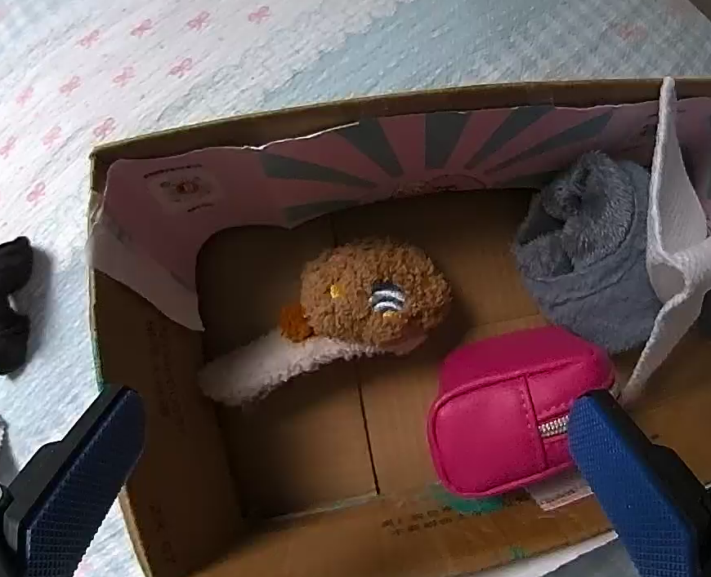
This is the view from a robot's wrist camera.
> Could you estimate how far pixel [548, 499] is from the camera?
0.18 meters from the camera.
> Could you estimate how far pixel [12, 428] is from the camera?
0.25 meters from the camera.
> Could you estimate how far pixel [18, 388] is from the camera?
0.25 meters from the camera.
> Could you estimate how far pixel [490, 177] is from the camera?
0.24 meters from the camera.
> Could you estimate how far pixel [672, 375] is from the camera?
0.25 meters from the camera.
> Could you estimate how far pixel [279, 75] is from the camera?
0.28 meters from the camera.
